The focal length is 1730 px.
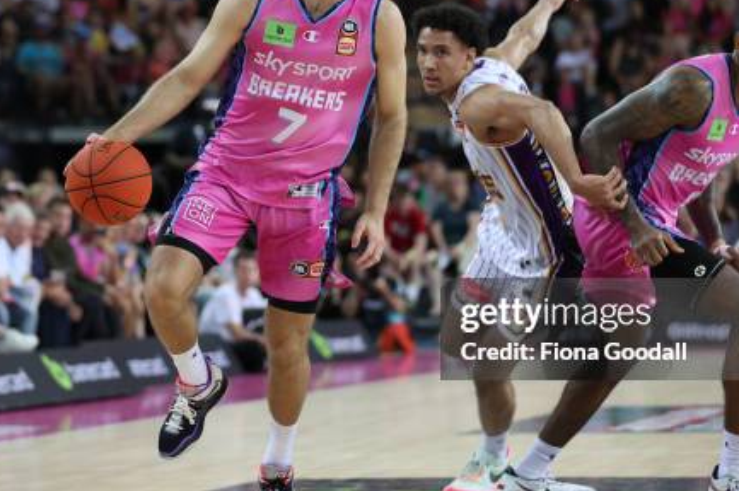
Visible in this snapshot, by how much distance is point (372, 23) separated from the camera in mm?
7063

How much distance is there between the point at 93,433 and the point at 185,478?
8.87 feet

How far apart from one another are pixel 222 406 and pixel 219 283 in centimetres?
388

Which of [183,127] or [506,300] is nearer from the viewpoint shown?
[506,300]

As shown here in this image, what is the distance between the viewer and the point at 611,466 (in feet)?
29.6

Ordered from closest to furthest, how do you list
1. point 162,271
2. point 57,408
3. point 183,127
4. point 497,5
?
point 162,271 → point 57,408 → point 183,127 → point 497,5

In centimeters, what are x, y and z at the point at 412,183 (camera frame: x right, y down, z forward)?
(52, -76, 2105)

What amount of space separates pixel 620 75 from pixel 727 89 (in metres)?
14.8

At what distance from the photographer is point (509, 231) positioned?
7.96m

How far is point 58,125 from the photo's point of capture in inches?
834

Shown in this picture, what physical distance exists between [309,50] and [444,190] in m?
13.8

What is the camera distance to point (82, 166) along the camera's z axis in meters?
6.80

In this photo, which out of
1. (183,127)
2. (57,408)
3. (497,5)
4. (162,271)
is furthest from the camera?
(497,5)

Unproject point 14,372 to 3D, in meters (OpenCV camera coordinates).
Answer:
(-2.80, 1.00, 13.63)

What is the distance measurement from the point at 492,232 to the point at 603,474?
1.49m

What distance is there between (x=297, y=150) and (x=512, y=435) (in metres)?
4.29

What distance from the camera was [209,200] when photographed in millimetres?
6923

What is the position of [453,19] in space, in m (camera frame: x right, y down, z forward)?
(0.38, -1.02, 7.76)

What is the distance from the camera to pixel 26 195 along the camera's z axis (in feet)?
55.0

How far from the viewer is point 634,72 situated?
21962 millimetres

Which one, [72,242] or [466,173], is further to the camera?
[466,173]

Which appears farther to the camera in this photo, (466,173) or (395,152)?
(466,173)

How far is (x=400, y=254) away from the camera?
66.2 ft
